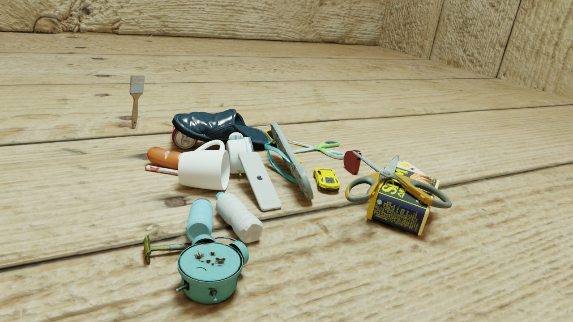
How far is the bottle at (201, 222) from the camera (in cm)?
69.1
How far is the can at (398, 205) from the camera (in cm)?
80.7
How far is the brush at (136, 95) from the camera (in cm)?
108.7
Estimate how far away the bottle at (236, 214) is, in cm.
72.5
